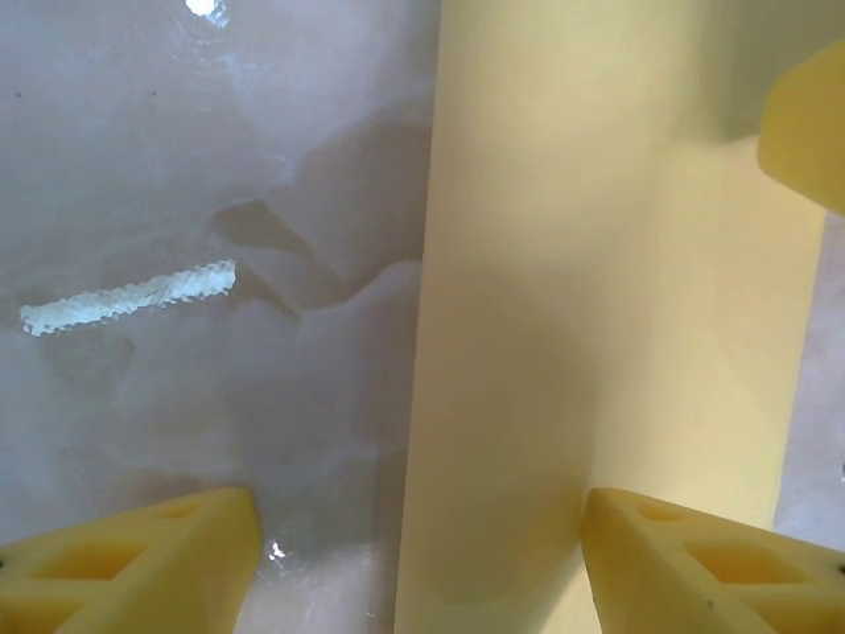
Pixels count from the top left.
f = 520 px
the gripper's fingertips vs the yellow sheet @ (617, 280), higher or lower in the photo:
lower
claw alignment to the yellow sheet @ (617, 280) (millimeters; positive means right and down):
+37, -36
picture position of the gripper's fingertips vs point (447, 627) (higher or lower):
higher
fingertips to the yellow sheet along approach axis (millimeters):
21
